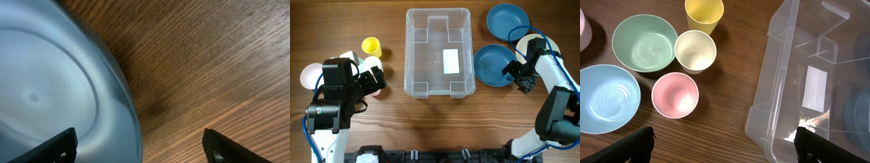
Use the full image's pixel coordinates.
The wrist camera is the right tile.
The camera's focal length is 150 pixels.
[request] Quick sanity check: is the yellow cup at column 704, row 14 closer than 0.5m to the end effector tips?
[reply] yes
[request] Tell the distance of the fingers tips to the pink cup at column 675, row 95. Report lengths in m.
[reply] approximately 0.249m
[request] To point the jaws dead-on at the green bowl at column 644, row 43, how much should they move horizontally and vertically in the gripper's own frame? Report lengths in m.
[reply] left by 0.180m / up by 0.006m
